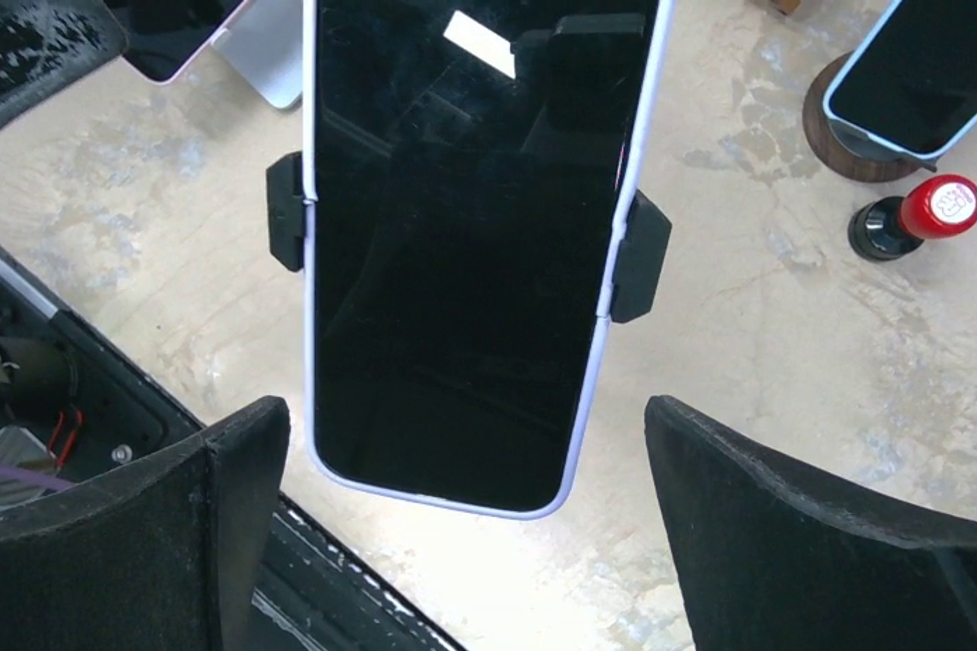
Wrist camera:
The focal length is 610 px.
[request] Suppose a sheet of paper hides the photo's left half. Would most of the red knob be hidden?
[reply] no
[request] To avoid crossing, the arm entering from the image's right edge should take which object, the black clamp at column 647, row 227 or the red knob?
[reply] the red knob
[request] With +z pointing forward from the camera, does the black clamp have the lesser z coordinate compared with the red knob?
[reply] yes
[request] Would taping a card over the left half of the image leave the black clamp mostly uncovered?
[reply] yes
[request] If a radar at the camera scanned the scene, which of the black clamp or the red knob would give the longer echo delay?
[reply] the red knob
